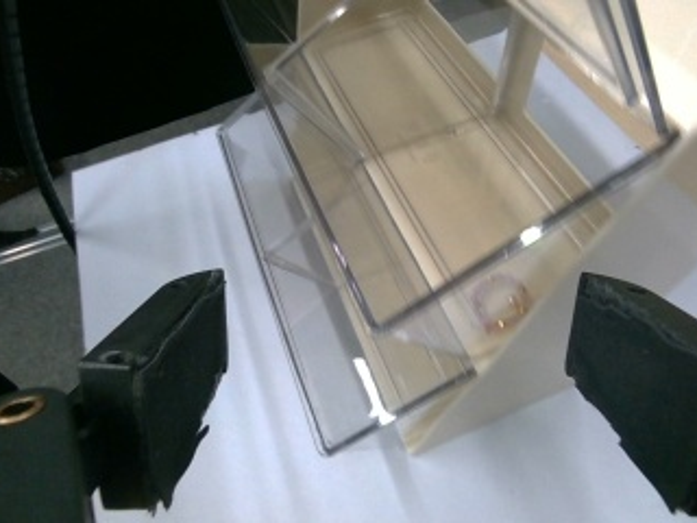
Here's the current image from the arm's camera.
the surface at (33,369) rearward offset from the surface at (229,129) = 71.0cm
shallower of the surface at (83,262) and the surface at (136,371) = the surface at (136,371)
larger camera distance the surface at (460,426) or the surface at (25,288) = the surface at (25,288)
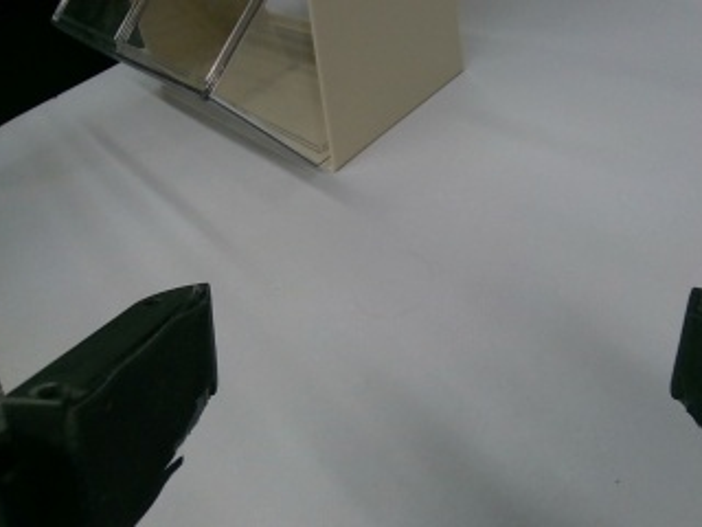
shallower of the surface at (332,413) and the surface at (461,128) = the surface at (332,413)
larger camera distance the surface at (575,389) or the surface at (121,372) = the surface at (575,389)
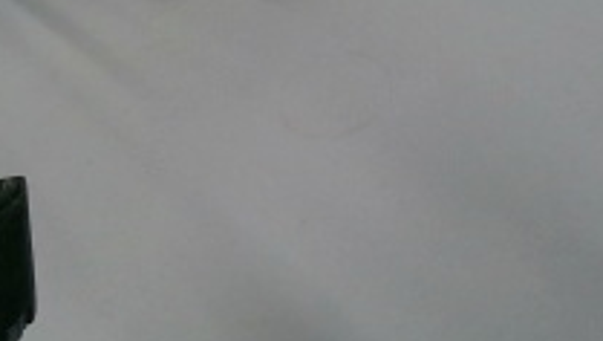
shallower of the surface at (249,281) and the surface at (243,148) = the surface at (249,281)
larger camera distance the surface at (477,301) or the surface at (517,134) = the surface at (517,134)
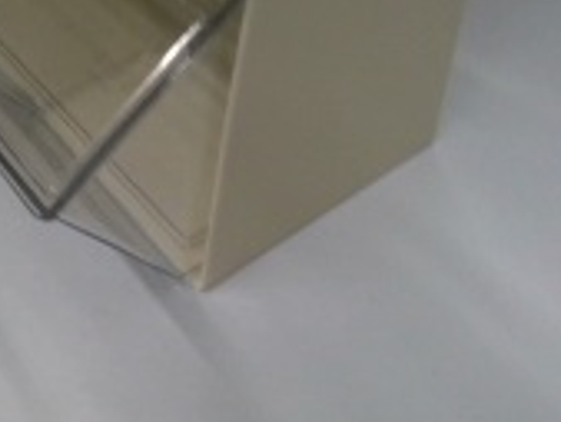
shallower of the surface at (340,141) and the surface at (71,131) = the surface at (340,141)
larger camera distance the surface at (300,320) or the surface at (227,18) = the surface at (300,320)
